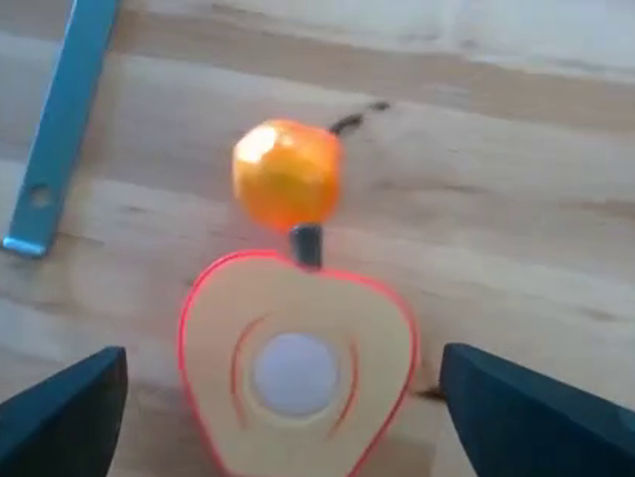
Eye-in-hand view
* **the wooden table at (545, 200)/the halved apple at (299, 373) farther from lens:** The wooden table.
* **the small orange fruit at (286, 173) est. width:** 29 millimeters.
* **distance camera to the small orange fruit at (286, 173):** 129 millimeters.
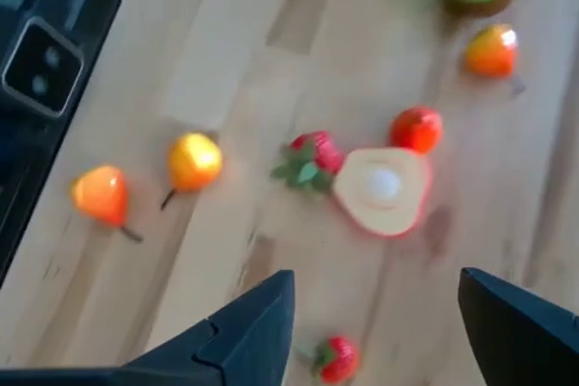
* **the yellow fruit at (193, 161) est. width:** 31 millimeters.
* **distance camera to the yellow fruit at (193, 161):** 224 millimeters.
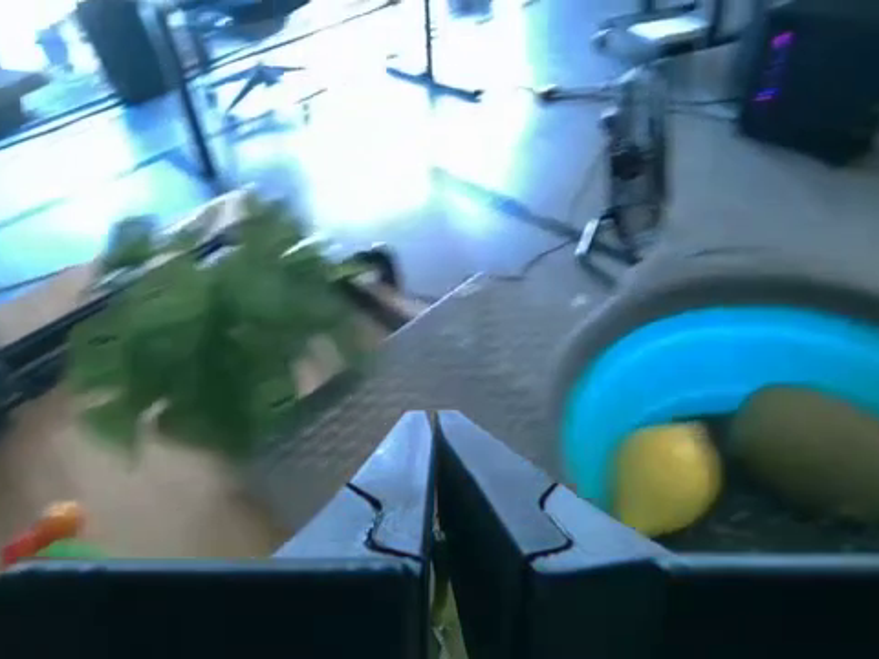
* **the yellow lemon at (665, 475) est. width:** 46 millimeters.
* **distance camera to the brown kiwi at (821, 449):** 246 millimeters.
